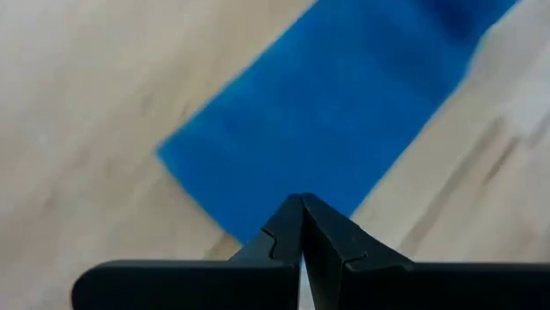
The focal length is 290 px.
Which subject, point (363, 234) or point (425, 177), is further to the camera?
point (425, 177)

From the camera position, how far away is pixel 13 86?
0.126 meters

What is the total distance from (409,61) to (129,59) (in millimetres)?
160

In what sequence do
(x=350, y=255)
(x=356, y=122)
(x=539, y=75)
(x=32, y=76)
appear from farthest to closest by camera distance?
(x=539, y=75), (x=356, y=122), (x=32, y=76), (x=350, y=255)

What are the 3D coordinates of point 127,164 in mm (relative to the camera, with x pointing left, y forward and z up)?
(71, 137, -5)

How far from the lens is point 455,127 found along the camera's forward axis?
18.5 centimetres

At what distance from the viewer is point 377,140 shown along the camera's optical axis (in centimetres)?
17.1

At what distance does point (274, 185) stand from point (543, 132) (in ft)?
0.678

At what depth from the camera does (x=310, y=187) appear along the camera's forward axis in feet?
0.523

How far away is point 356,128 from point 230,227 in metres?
0.091

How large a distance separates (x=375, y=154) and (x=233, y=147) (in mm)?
84

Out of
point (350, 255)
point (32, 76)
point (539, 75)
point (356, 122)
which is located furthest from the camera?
point (539, 75)

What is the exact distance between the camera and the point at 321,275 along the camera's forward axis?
7.6 cm

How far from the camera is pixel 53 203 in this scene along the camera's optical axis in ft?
0.424

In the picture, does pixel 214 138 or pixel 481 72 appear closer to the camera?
pixel 214 138

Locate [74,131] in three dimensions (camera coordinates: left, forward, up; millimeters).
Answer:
(93, 131, 11)

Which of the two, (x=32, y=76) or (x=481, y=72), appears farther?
(x=481, y=72)

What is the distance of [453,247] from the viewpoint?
18.4 centimetres

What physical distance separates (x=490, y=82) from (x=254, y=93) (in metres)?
0.165

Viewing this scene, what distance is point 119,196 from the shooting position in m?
0.136

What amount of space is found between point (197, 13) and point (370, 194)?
13.8 cm

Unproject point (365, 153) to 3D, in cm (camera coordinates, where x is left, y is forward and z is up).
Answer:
(-5.4, 16.8, 0.1)

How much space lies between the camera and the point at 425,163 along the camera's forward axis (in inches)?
7.06
